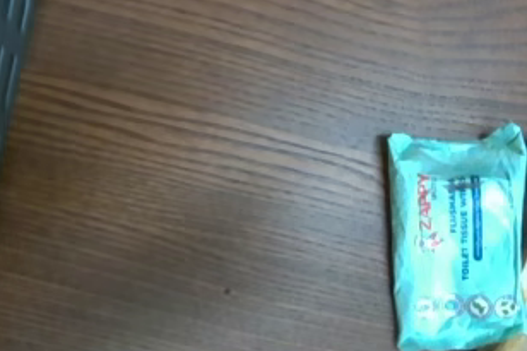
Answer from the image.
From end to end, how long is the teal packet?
4.7 inches.
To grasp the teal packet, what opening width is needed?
2.8 inches.
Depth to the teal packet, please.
12.0 inches.
